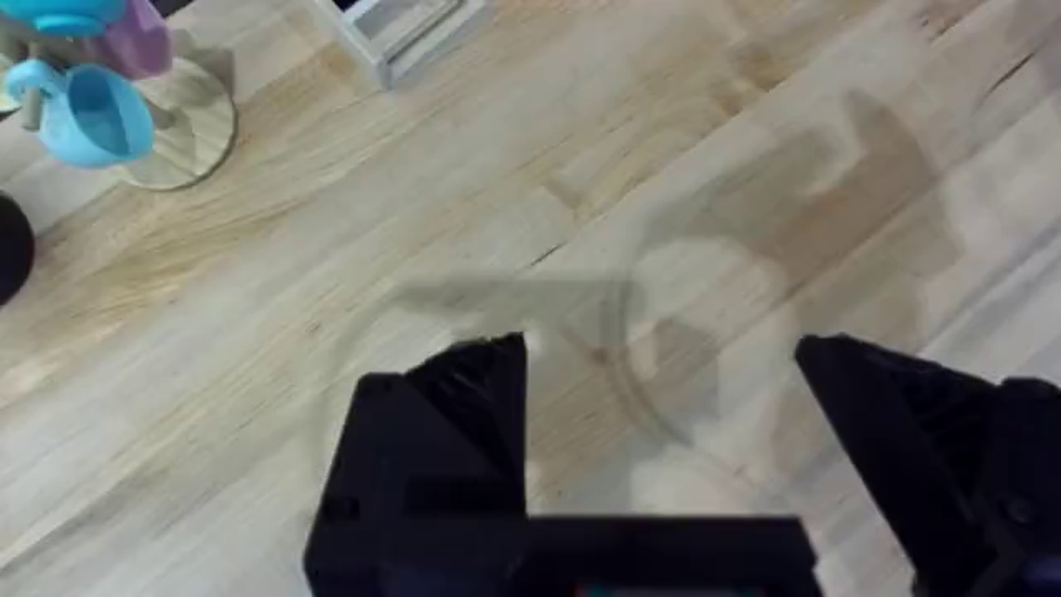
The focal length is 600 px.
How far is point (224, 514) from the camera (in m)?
0.418
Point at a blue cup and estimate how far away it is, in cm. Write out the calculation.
Pixel: (96, 126)
Endpoints: (75, 164), (83, 65)
Apparent size = √((83 − 75)² + (164 − 65)²) = 99 px
Actual size ≈ 5.6 cm
Distance from the camera = focal length × actual size ÷ apparent size = 600 × 5.6 ÷ 99 = 33.9 cm
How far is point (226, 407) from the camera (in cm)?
42.7
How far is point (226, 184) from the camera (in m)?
0.445
